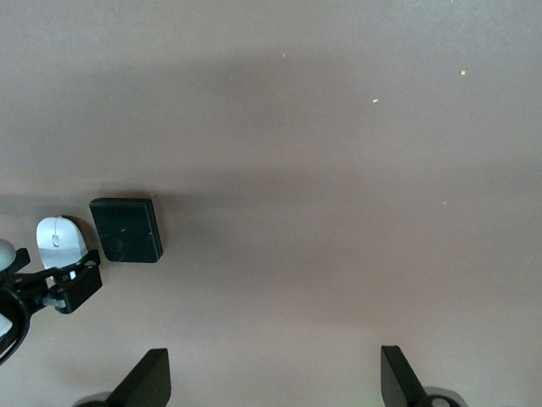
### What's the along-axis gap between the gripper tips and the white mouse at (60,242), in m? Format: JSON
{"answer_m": 0.288}

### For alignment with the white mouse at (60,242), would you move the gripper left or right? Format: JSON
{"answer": "left"}

